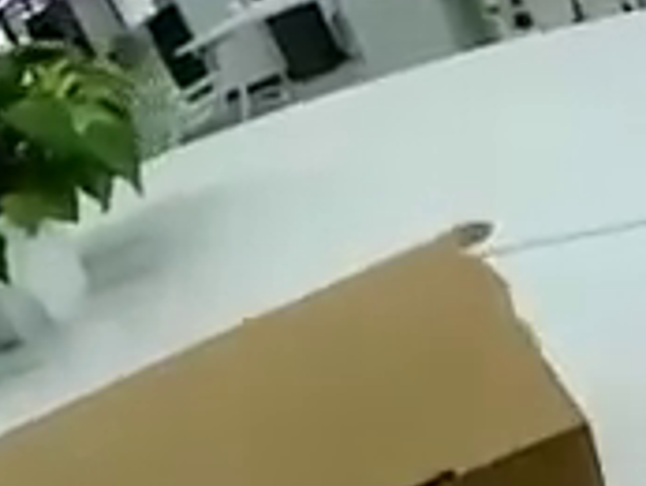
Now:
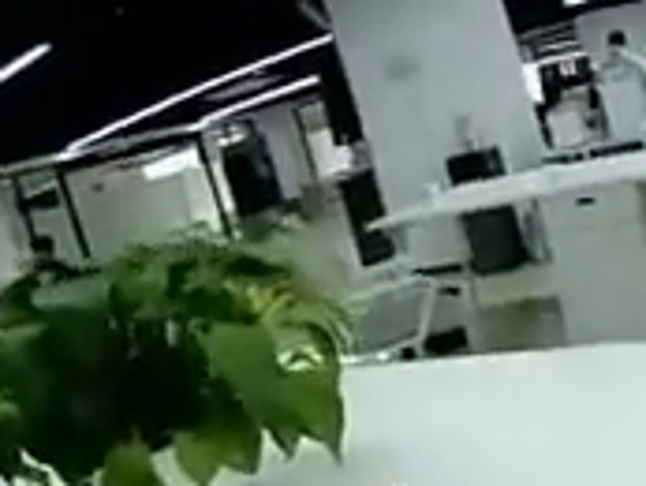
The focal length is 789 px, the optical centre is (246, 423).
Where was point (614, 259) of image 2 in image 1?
[418, 38]
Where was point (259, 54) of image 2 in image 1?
out of view
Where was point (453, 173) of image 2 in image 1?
out of view
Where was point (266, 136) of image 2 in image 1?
[69, 1]
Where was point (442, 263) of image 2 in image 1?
[261, 78]
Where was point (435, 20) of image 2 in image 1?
out of view
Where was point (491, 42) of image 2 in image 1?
out of view
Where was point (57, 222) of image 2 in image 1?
out of view
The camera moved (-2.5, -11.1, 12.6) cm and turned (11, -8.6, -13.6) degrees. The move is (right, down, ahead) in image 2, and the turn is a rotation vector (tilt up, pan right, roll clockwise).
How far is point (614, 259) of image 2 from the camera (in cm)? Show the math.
Match in image 1: (418, 38)
Lens distortion: too large to triangulate
Depth by eye ≈ 278.0 cm
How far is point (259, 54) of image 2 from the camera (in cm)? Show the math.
Match in image 1: out of view, so can't triangulate
Depth by eye ≈ 562.3 cm
